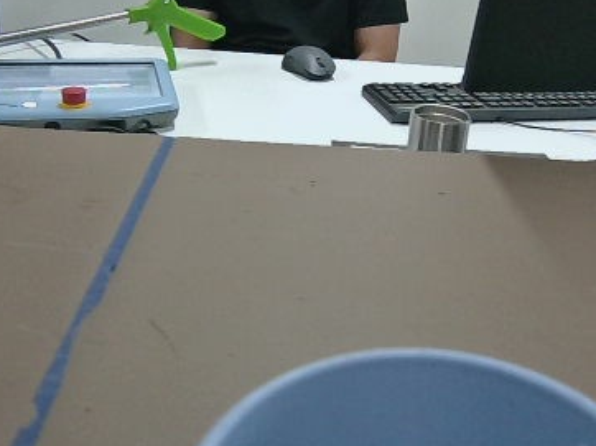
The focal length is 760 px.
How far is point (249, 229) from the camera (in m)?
0.51
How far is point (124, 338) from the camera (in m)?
0.39
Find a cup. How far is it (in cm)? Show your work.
Position in the image: (438, 127)
Opposite edges: (410, 126), (467, 130)
Apparent size = √((467 − 410)² + (130 − 126)²) = 57 px
Real size ≈ 5.3 cm
Depth = focal length × real size ÷ apparent size = 760 × 5.3 ÷ 57 = 70.7 cm
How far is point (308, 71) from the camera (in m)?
1.21
